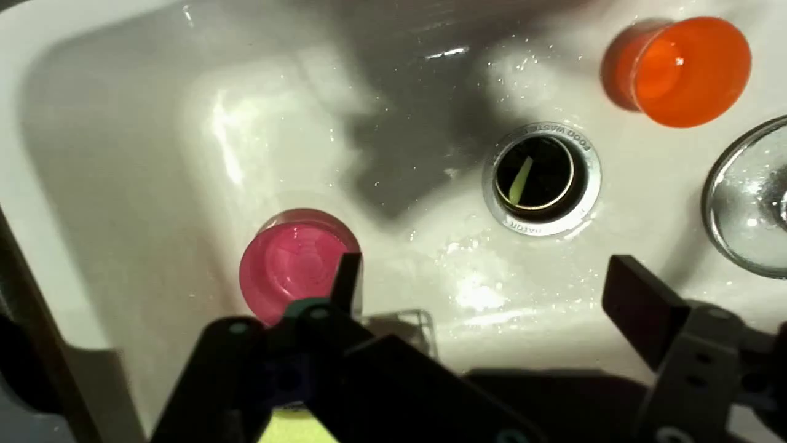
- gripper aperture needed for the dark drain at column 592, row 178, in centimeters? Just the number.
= 11.3
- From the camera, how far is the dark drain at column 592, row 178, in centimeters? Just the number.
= 44.1
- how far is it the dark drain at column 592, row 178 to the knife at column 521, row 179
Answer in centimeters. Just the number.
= 6.7
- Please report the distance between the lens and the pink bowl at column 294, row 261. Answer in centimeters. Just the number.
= 48.2
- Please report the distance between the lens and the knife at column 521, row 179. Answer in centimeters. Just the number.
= 45.2
